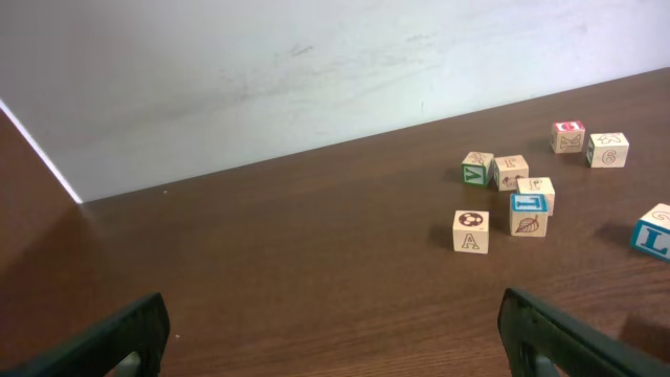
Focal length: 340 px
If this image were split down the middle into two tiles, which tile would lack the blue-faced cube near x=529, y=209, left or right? left
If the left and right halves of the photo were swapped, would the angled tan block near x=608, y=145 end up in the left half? yes
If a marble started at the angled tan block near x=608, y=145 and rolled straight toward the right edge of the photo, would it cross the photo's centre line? no
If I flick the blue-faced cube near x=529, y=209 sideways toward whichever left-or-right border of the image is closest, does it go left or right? right
